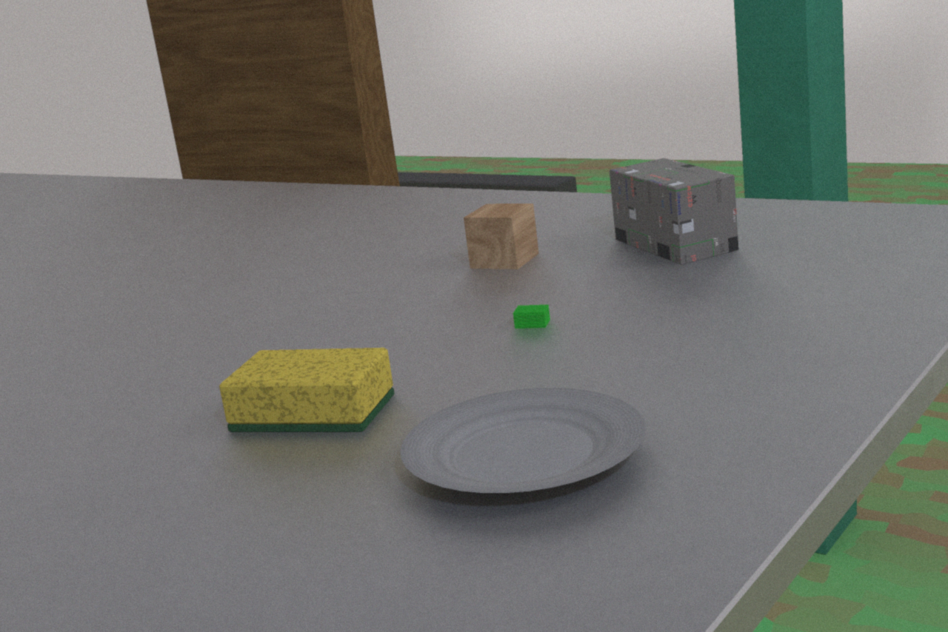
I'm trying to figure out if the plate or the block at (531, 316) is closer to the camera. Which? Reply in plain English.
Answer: Of the plate and the block at (531, 316), nearest the camera position is the plate.
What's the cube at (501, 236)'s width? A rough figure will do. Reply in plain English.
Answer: Side to side, the width of the cube at (501, 236) is about 71 mm.
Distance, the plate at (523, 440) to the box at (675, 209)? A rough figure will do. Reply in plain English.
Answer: The plate at (523, 440) and the box at (675, 209) are 397 mm apart.
